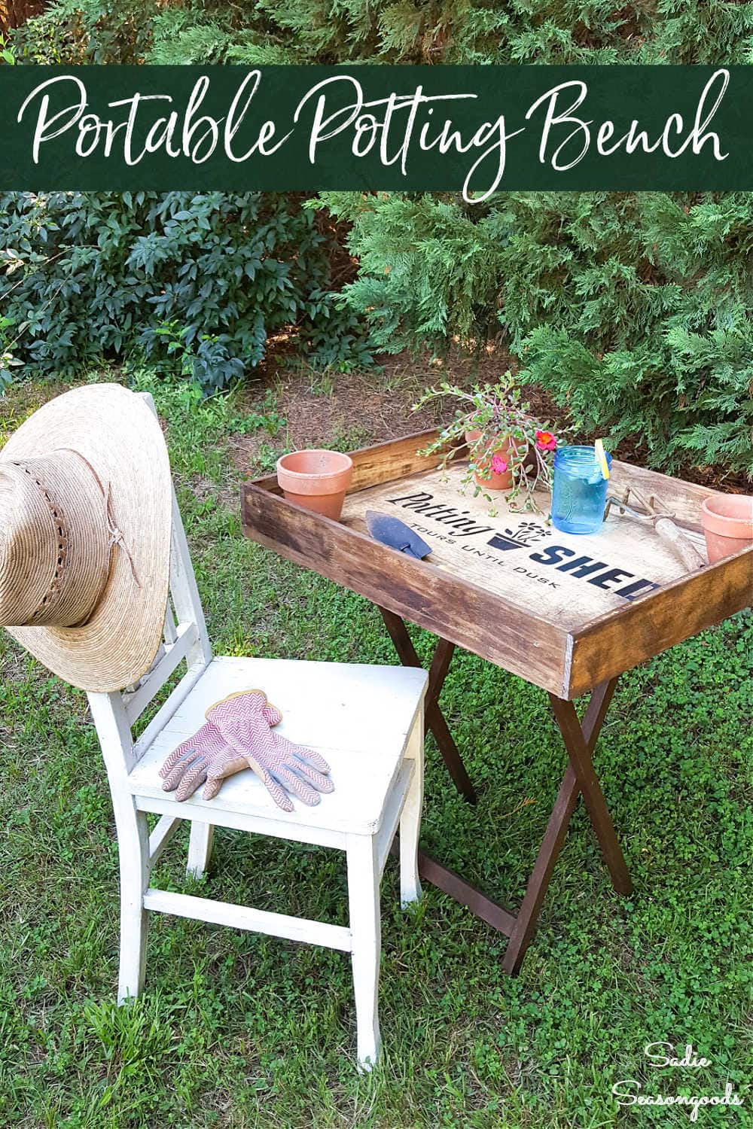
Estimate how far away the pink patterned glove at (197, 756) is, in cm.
179.5
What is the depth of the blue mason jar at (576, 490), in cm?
189.8
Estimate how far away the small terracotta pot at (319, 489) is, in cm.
193.5
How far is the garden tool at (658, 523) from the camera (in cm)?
188.9
